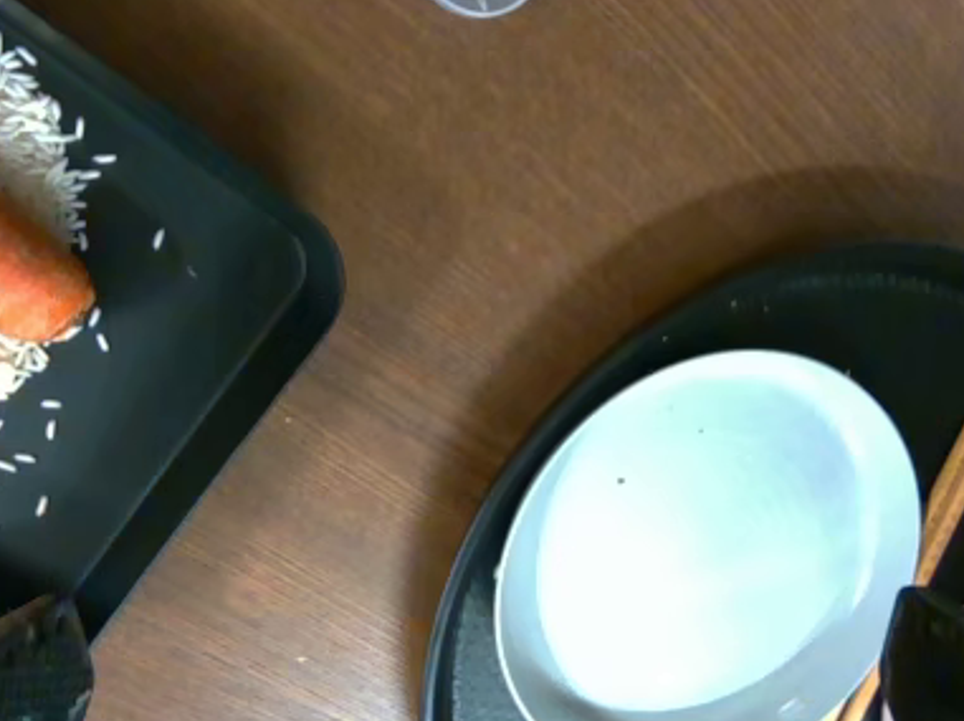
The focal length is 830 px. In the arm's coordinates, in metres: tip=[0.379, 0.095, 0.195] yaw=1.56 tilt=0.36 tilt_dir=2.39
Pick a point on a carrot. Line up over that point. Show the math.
Carrot: pixel (11, 269)
Where the gripper would land: (346, 335)
Gap right in the picture ≈ -0.094 m
Gap up in the picture ≈ 0.029 m
Picture right, in the arm's axes = (cos(yaw), sin(yaw)) = (cos(1.56), sin(1.56)) = (0.011, 1.000)
Picture up, in the arm's axes = (-sin(yaw), cos(yaw)) = (-1.000, 0.011)
Move = gap right · picture right + gap up · picture up = -0.094 · (0.011, 1.000) + 0.029 · (-1.000, 0.011) = (-0.030, -0.094) m
New position = tip + move = (0.379, 0.095) + (-0.030, -0.094) = (0.349, 0.001) m
Length of the move = √((-0.030)² + (-0.094)²) = 0.099 m
Already lined up (within 0.02 m)? 0.099 ≥ 0.02, so no
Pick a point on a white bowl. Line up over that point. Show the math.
White bowl: pixel (712, 550)
Where the gripper would land: (346, 335)
Gap right in the picture ≈ 0.148 m
Gap up in the picture ≈ -0.096 m
Picture right, in the arm's axes = (cos(yaw), sin(yaw)) = (cos(1.56), sin(1.56)) = (0.011, 1.000)
Picture up, in the arm's axes = (-sin(yaw), cos(yaw)) = (-1.000, 0.011)
Move = gap right · picture right + gap up · picture up = 0.148 · (0.011, 1.000) + (-0.096) · (-1.000, 0.011) = (0.098, 0.147) m
New position = tip + move = (0.379, 0.095) + (0.098, 0.147) = (0.477, 0.242) m
Length of the move = √(0.098² + 0.147²) = 0.177 m
Already lined up (within 0.02 m)? 0.177 ≥ 0.02, so no
